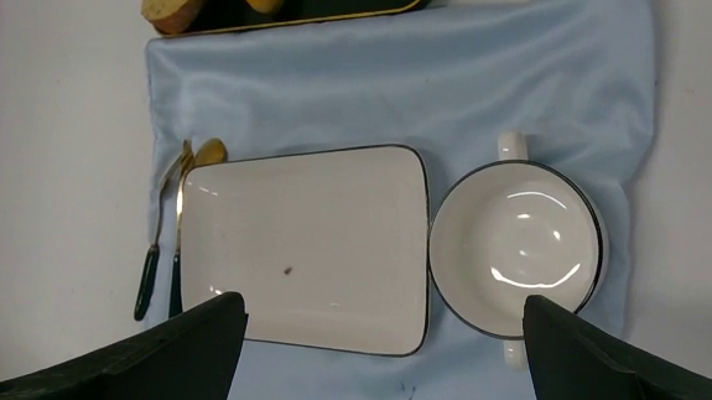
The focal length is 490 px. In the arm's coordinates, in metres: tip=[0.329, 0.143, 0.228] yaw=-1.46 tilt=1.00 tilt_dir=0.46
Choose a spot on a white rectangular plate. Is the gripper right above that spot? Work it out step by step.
White rectangular plate: at (303, 245)
Spot straight below the gripper: (532, 280)
Offset right in the picture ~ -0.186 m
Offset up in the picture ~ 0.025 m
Picture right, in the arm's axes = (cos(yaw), sin(yaw)) = (cos(-1.46), sin(-1.46)) = (0.111, -0.994)
Picture up, in the arm's axes = (-sin(yaw), cos(yaw)) = (0.994, 0.111)
Move = offset right * picture right + offset up * picture up = -0.186 * (0.111, -0.994) + 0.025 * (0.994, 0.111) = (0.004, 0.188) m
Target = tip + move = (0.329, 0.143) + (0.004, 0.188) = (0.333, 0.331) m
Length of the move = sqrt(0.004**2 + 0.188**2) = 0.188 m
Lined up (within 0.02 m)? 0.188 >= 0.02, so no
